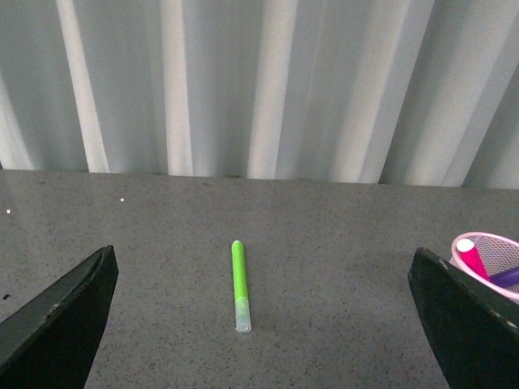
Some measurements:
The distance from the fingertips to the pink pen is 38.0 centimetres.
